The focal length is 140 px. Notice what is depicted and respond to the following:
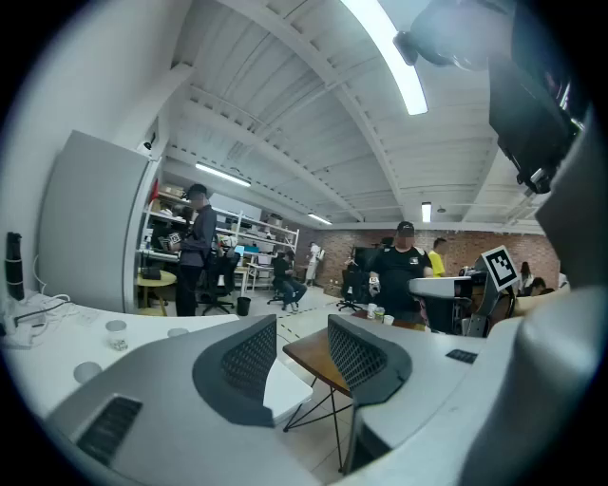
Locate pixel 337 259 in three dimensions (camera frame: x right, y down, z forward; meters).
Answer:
(1.228, 0.632, 5.106)

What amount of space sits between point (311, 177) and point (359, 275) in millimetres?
2429

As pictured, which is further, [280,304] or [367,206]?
[367,206]

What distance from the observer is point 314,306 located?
11.146 feet

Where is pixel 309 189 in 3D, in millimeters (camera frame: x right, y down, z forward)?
(144, -1408, 3686)

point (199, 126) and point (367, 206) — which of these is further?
point (367, 206)

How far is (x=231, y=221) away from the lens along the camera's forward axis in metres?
3.66

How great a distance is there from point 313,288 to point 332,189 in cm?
353.3

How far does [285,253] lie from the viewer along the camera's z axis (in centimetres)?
321.9

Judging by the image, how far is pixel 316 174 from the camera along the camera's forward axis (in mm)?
2927

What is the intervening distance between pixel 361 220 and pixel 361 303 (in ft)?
9.06

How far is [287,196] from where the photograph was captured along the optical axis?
4402 millimetres

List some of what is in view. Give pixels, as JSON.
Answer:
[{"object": "cups", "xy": [116, 334]}]

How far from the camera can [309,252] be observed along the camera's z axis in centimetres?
591.8

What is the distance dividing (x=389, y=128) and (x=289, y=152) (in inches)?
65.77

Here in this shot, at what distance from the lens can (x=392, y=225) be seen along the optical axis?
4113 mm

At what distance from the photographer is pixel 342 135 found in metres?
1.77

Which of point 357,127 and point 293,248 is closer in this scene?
point 357,127
